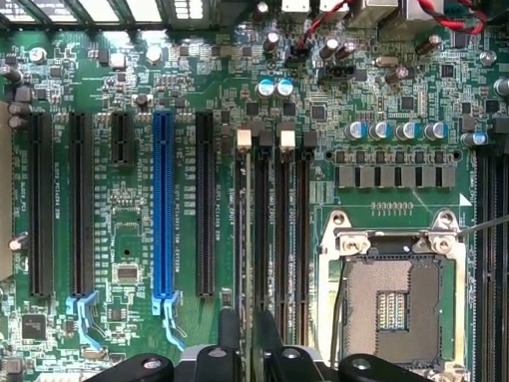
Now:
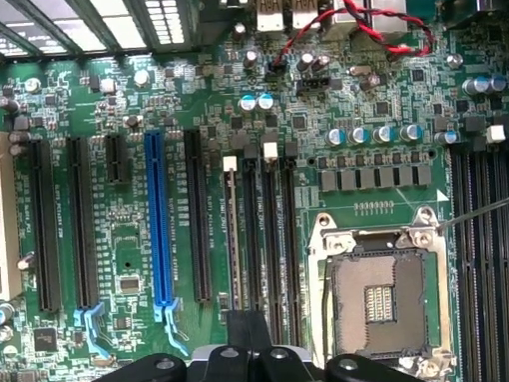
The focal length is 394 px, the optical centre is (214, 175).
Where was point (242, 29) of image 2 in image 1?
[264, 9]
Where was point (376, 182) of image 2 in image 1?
[397, 181]
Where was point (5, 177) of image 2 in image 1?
[2, 150]
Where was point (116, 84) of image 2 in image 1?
[126, 59]
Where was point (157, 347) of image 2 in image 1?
[152, 342]
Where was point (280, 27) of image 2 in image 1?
[307, 9]
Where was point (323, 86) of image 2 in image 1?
[348, 75]
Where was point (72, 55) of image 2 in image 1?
[82, 25]
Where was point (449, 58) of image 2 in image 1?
[482, 55]
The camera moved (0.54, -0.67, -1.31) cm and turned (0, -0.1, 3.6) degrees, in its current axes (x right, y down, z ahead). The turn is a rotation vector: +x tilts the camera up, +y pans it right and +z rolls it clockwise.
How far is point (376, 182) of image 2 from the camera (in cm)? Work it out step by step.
Same point in image 1: (397, 181)
Lens distortion: small
Without the rotation = (397, 181) rotated by (0, 0.1, -3.6) degrees = (398, 169)
Disparity in x = 398 - 376 = 22 px
Pixels from centre = 398 - 214 = 184 px
Depth = (focal length × move right - pixels from centre × move ahead) / disparity = (394 × 0.54 - 184 × (-1.31)) / 22 = (212.76 - (-241.04)) / 22 = 453.8 / 22 = 20.6 cm
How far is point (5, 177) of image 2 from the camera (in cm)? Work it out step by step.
Same point in image 1: (2, 150)
Lens distortion: small
Without the rotation = (2, 150) rotated by (0, 0.1, -3.6) degrees = (2, 163)
Disparity in y = 163 - 177 = -14 px
Pixels from centre = 163 - 175 = -12 px
Depth = (focal length × move down - pixels from centre × move ahead) / disparity = (394 × (-0.67) - (-12) × (-1.31)) / (-14) = (-263.98 - 15.72) / (-14) = -279.7 / (-14) = 20.0 cm
